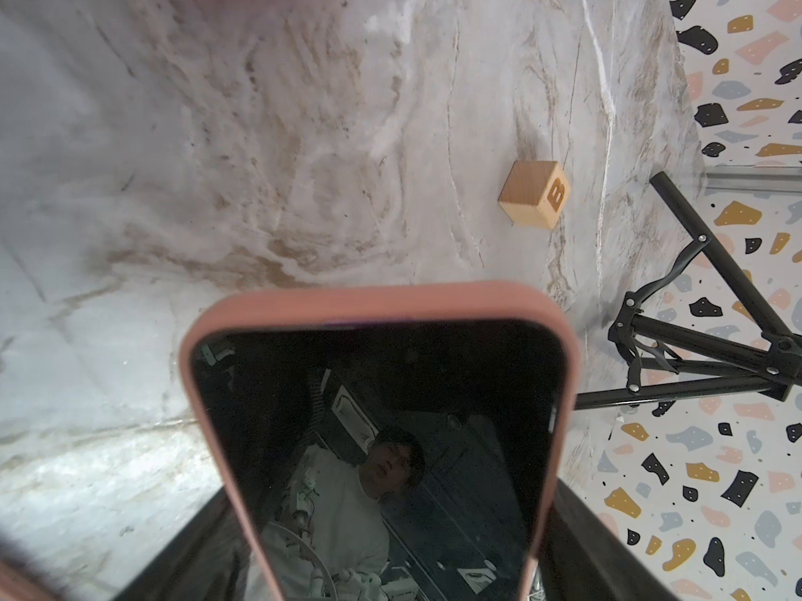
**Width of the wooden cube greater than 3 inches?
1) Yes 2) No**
2)

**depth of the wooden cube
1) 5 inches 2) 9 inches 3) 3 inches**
2)

